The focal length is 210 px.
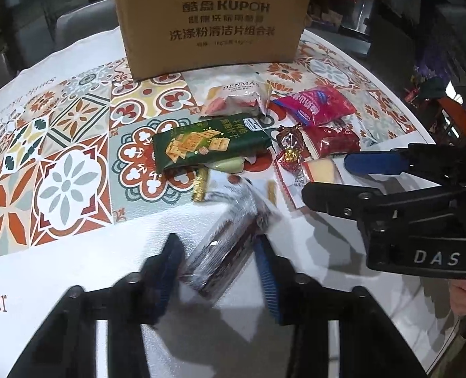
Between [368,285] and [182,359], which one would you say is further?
[368,285]

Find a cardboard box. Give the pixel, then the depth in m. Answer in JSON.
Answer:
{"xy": [212, 16], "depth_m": 0.168}

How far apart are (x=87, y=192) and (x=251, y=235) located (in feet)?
0.424

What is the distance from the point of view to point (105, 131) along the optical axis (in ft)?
0.550

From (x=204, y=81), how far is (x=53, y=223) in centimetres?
21.2

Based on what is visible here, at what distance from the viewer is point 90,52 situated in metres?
0.283

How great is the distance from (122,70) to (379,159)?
32.6cm

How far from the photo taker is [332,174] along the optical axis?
0.149 meters

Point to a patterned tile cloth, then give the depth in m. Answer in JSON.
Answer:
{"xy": [62, 160], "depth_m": 0.147}

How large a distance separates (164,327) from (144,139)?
5.81 inches

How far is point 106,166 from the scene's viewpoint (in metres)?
0.147

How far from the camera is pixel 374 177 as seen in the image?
6.60 inches

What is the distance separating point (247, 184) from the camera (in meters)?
0.142

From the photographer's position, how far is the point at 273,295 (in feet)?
0.262

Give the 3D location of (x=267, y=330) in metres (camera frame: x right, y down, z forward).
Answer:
(0.022, 0.085, 0.102)

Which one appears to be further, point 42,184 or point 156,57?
point 156,57

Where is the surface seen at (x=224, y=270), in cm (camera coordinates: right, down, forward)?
(-0.5, 4.7, 11.3)

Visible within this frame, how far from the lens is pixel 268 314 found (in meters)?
0.107

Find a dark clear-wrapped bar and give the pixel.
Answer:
[228, 248]
